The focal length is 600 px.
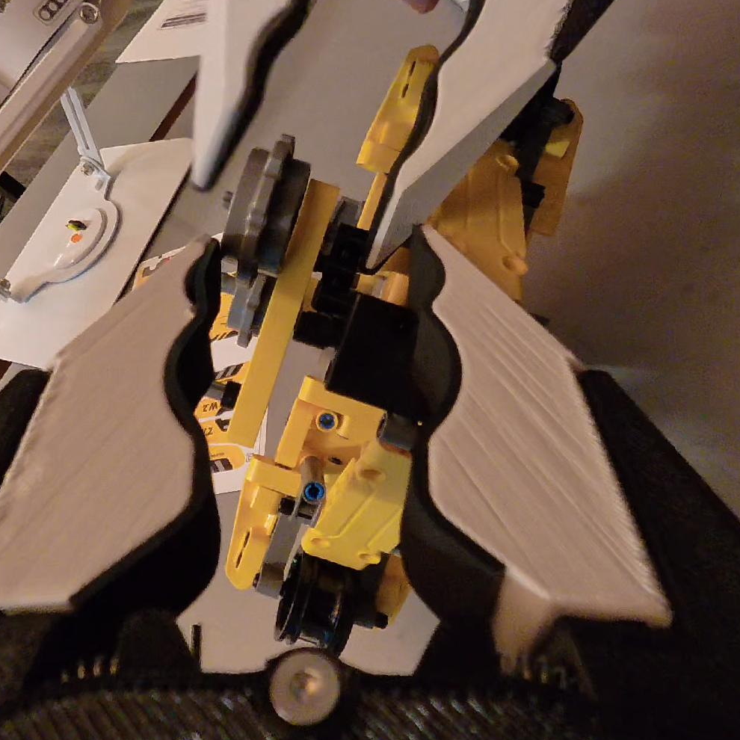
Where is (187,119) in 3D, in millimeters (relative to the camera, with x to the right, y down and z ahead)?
(-167, -231, 517)

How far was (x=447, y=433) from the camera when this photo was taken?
85mm

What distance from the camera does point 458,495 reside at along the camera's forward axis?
0.08m

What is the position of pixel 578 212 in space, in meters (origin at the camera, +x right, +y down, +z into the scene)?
(0.104, -0.081, 0.307)

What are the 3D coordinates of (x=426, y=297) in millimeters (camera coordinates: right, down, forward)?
(11, -15, 121)

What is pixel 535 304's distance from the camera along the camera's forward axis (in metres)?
0.29

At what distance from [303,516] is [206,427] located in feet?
0.53

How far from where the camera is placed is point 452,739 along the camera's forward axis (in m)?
0.05

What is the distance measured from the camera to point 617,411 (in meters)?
0.09

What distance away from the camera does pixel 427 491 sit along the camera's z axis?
0.254 ft

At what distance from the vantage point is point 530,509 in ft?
0.25

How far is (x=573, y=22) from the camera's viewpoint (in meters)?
0.13

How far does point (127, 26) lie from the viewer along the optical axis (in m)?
2.56
